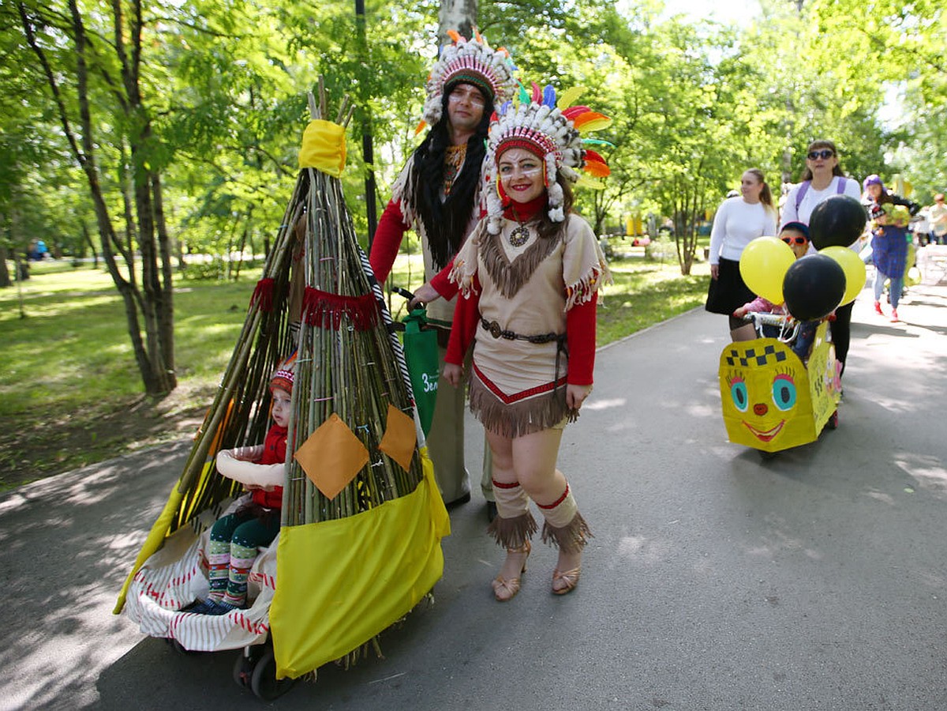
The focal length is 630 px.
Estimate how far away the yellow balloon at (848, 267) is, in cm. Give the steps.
Opposite edges: (828, 247), (848, 304)
Physical size: about 36.7 cm
Apparent size = sqrt((848 - 828)^2 + (304 - 247)^2) = 60 px
Distance from the camera = focal length * physical size / apparent size = 630 * 36.7 / 60 = 385.4 cm
